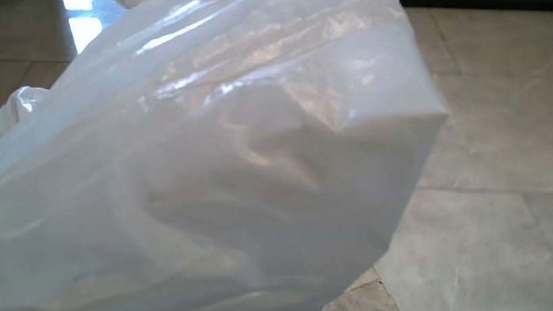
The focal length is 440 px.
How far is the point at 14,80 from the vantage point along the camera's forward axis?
43.63 inches

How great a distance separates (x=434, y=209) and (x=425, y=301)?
8.24 inches

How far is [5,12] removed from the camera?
1329mm

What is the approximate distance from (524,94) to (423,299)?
71.5cm

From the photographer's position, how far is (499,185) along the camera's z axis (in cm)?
100.8

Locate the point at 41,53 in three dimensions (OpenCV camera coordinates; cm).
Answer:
(-68.7, -29.8, 119.5)

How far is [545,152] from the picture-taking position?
1.096 meters

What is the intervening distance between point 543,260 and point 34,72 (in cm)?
126.8

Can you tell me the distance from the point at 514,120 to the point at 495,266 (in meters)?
0.447

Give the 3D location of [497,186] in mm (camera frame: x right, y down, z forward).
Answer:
(467, 65, 1008)

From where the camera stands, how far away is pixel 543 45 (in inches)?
55.47

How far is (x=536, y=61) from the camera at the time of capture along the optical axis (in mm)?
1344

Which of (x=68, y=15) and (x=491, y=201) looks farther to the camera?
(x=68, y=15)

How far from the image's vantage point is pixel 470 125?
1134 millimetres

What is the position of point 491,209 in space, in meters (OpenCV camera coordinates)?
(0.435, 0.109, 0.963)

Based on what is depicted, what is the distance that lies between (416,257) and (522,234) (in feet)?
0.769

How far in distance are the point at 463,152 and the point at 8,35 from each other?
131.6cm

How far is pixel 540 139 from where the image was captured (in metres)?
1.124

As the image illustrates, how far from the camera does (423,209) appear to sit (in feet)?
3.089
